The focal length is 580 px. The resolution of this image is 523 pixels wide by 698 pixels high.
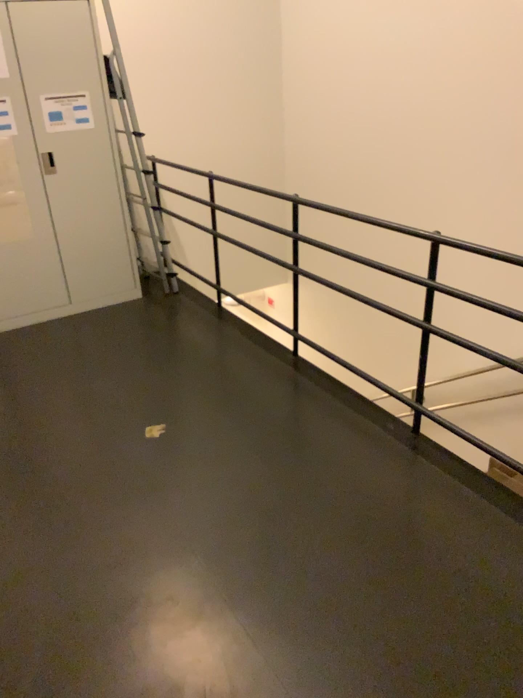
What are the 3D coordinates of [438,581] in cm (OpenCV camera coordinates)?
(56, 75, 182)

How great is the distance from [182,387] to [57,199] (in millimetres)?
1581

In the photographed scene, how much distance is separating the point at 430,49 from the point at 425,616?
122 inches

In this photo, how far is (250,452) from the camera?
97.6 inches

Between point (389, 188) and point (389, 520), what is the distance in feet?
8.55

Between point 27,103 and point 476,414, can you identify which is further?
point 476,414

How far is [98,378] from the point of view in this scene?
3.14 m

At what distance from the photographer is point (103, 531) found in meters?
2.09

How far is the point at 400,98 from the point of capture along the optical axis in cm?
371

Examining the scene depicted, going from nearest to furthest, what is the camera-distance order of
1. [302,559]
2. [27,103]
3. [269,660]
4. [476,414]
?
[269,660] → [302,559] → [27,103] → [476,414]

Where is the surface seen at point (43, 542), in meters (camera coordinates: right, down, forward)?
(-0.76, 0.71, 2.06)

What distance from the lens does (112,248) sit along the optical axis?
13.1 feet

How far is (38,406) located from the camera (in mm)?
2912

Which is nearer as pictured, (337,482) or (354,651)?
(354,651)

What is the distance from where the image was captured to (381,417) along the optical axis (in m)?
2.65

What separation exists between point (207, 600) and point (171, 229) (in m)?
3.37

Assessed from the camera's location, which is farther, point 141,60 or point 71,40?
point 141,60

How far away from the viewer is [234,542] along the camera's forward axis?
2006 mm

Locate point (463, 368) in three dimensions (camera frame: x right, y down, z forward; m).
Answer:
(1.35, 0.18, 3.88)

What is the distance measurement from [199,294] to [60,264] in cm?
100

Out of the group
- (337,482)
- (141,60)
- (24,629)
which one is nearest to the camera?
(24,629)

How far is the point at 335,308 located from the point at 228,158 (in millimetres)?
1500

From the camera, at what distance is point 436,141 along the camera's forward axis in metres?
3.56
